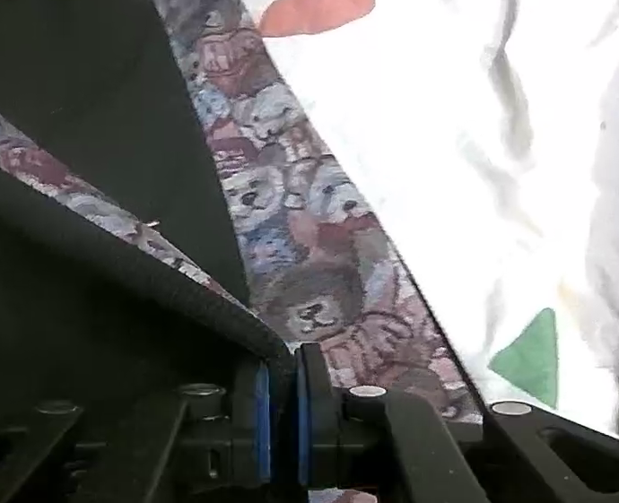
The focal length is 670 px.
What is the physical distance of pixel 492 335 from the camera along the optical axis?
250 mm

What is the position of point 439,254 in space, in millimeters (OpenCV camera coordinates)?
(54, 1, 276)

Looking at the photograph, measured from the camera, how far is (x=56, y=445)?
76 mm

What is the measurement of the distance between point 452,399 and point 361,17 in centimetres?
22.8

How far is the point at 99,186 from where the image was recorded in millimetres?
303

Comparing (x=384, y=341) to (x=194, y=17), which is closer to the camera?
(x=384, y=341)

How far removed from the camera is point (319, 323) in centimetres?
26.1

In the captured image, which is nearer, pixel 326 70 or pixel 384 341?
pixel 384 341

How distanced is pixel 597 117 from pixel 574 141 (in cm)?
2.1

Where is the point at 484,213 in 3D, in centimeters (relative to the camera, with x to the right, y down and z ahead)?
(7.6, -1.6, 28.4)

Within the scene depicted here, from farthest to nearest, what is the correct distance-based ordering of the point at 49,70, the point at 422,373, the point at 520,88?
the point at 49,70, the point at 520,88, the point at 422,373

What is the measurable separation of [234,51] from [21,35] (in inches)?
5.51

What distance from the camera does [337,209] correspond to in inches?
11.09

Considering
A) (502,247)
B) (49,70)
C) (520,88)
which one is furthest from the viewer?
(49,70)

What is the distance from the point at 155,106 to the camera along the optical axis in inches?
12.98

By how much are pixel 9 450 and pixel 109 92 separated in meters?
0.293

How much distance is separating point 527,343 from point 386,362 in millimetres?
55

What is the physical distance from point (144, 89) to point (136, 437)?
0.285 metres

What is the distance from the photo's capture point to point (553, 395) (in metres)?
0.232

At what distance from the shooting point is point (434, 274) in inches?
10.64

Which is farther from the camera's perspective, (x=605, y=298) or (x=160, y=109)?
(x=160, y=109)

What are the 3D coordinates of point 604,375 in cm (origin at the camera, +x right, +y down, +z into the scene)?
(11.5, 5.0, 24.1)

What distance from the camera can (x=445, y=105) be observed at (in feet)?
1.055
